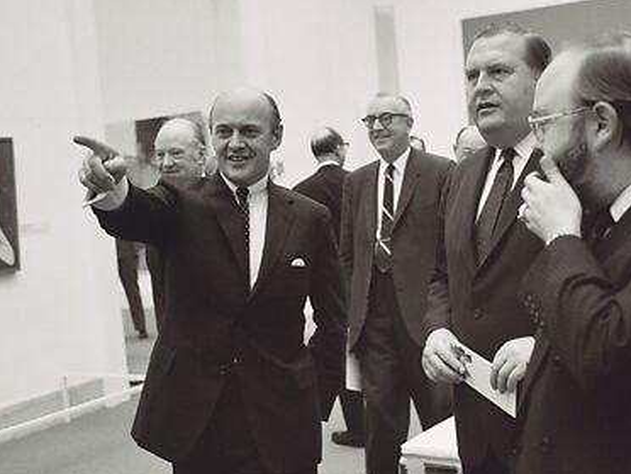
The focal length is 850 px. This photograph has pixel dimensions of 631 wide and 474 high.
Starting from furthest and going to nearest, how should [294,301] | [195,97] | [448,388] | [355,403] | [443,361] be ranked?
[195,97] → [355,403] → [448,388] → [294,301] → [443,361]

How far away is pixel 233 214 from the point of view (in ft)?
6.90

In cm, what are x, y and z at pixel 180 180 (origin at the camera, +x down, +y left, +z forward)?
(-14, 34, 215)

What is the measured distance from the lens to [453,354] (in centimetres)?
179

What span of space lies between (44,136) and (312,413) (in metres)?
3.90

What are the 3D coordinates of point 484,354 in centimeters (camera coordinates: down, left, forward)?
(25, -37, 184)

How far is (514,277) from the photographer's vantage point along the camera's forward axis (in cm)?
179

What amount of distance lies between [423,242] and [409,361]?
0.50 meters

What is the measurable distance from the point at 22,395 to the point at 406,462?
10.5 feet

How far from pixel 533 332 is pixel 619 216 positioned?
1.95ft

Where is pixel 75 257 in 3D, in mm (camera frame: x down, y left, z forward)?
(136, 1608, 5721)

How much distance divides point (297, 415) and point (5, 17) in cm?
404

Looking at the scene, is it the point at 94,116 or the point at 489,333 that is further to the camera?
the point at 94,116

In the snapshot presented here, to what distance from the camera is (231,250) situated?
6.80 feet

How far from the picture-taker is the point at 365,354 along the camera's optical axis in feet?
11.9

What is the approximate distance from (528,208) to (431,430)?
1.80m

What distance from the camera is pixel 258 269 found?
2093 mm

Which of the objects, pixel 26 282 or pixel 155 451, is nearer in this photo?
pixel 155 451

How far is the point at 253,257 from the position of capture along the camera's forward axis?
2.11 metres

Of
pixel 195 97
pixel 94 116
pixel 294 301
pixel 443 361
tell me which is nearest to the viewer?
pixel 443 361

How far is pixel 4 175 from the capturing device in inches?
206

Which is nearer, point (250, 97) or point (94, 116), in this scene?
point (250, 97)

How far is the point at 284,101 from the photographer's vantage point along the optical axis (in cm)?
793
